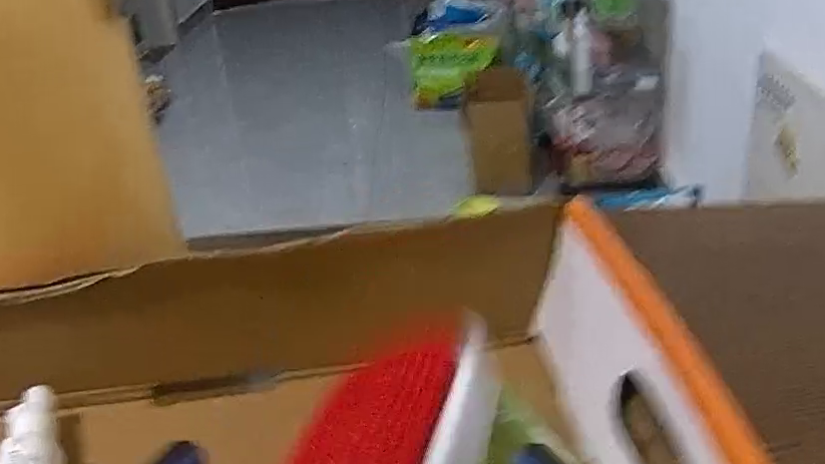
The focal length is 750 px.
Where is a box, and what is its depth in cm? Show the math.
Position in the image: (495, 116)
Opposite edges: (464, 131), (529, 130)
Span in pixels = √((529 - 464)² + (131 - 130)²) = 65 px
Physical span ≈ 17.8 cm
Distance = focal length · physical span / span in pixels = 750 · 17.8 / 65 = 205.4 cm
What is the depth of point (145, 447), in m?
0.31
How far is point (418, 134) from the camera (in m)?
2.55
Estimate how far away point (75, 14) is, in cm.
28.6
